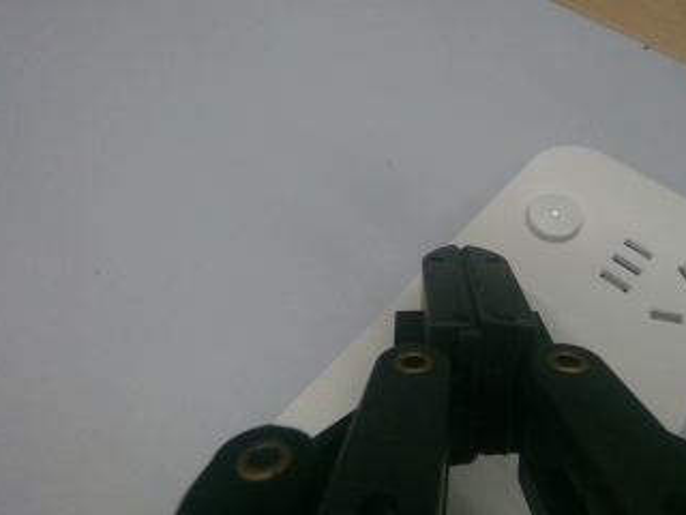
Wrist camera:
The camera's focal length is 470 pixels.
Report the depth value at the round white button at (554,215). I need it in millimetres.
The depth is 125 mm.
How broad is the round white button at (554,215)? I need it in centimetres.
My estimate is 1.4 cm.
